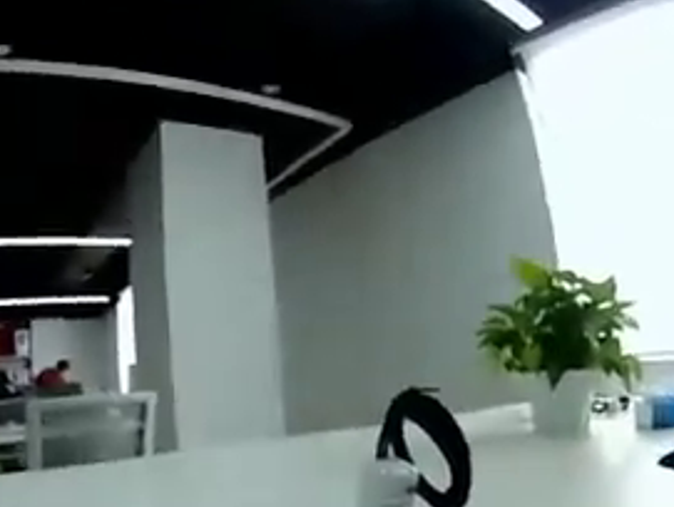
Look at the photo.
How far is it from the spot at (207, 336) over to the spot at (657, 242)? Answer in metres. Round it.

2.43 m

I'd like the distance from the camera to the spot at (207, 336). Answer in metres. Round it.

Depth: 2.92 m.

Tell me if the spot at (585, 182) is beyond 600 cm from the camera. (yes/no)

no

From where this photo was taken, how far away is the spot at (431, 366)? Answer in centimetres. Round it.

294 cm or so.

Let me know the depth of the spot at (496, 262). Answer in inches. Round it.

It's about 107 in away.

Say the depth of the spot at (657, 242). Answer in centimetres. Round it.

About 213 cm.

